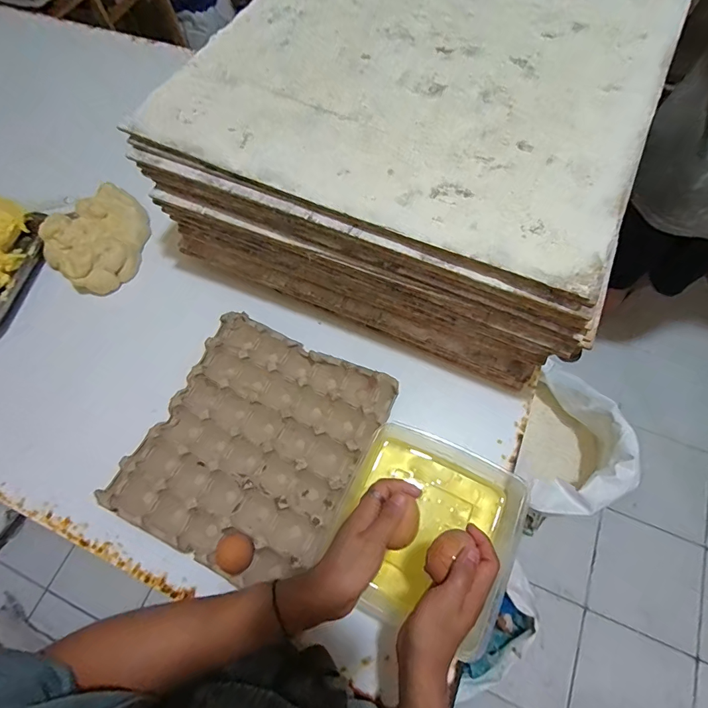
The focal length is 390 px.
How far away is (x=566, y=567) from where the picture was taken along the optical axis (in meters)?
1.14

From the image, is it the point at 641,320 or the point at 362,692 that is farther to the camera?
the point at 641,320

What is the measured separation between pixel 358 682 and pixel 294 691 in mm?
118

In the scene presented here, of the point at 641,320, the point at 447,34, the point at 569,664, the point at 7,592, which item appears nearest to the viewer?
the point at 447,34

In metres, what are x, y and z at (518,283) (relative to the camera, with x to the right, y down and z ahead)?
(0.165, -0.071, 0.392)

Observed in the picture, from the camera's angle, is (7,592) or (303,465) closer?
(303,465)

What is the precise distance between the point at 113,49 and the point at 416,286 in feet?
4.95

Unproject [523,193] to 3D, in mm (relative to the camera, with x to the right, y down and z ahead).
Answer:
(182, -172, 422)

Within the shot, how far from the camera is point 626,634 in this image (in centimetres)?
105.7

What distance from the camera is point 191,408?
22.40 inches

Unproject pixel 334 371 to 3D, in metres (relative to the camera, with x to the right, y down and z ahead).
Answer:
(-0.028, 0.026, 0.570)

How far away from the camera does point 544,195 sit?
1.373 ft

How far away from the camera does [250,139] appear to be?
0.47m

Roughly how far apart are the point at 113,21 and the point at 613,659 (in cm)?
275.9

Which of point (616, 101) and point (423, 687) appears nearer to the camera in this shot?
point (423, 687)

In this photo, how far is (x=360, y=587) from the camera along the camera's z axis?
327mm

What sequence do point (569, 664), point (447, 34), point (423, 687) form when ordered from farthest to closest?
point (569, 664)
point (447, 34)
point (423, 687)

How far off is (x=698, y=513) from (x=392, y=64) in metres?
1.49

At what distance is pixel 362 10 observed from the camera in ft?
1.89

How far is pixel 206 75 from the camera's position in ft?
1.70

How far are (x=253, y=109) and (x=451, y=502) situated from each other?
0.57 m

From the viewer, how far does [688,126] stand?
2.316 feet

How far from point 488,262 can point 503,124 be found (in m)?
0.20
